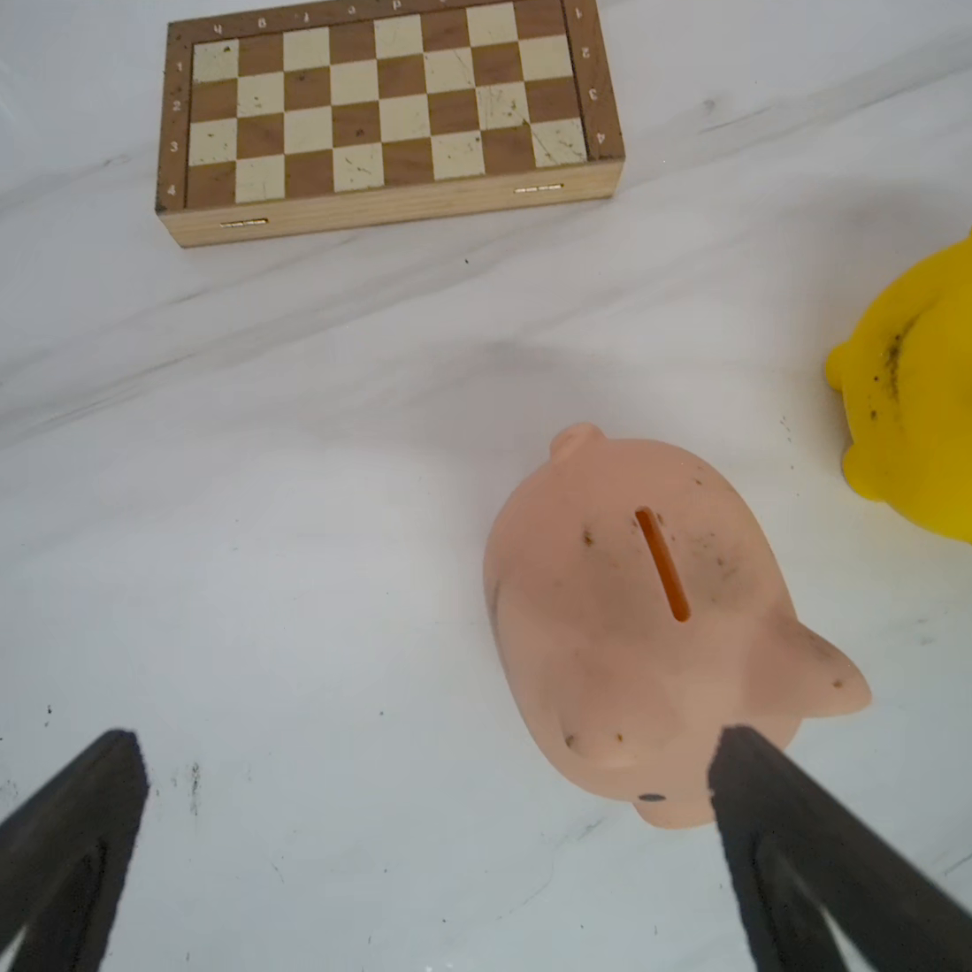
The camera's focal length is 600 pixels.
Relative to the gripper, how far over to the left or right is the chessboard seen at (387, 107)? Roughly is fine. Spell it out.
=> left two centimetres
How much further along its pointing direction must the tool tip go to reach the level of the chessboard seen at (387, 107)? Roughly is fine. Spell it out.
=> twenty-nine centimetres
